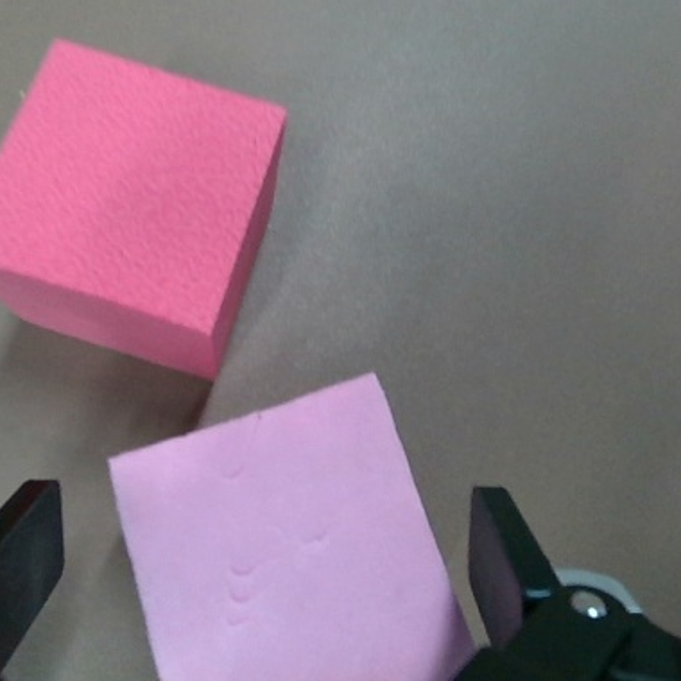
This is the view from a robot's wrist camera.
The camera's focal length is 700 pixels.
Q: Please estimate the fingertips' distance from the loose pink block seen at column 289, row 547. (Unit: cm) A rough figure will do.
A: About 3 cm straight-line.
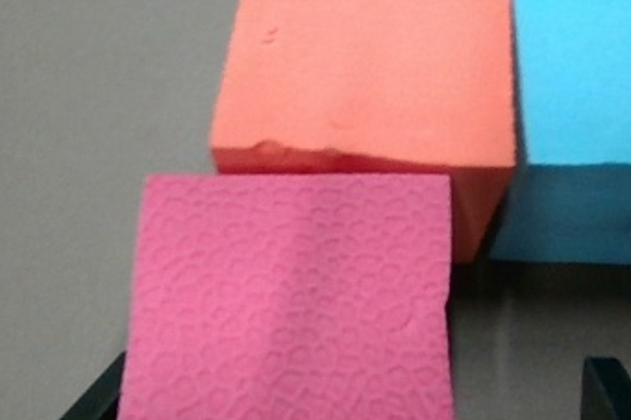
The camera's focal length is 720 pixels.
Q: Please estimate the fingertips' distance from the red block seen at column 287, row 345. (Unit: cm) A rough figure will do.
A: About 5 cm straight-line.
